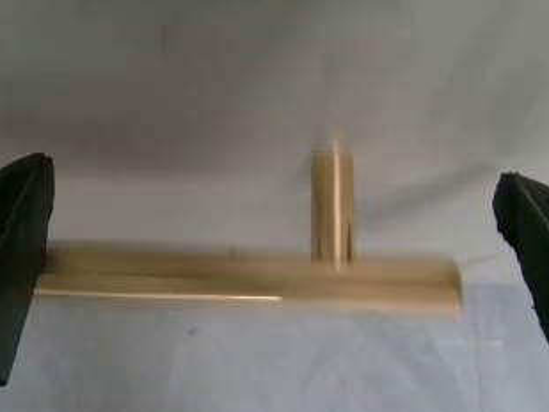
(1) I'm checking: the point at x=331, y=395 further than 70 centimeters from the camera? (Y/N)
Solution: N
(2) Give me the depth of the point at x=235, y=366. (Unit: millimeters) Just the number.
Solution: 508
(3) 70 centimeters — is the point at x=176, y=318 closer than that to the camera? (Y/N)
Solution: Y
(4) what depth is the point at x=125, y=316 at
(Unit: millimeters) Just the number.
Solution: 502
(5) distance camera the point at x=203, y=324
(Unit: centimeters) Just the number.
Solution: 51.2
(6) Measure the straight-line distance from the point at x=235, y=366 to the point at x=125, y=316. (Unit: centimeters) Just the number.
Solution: 10.6
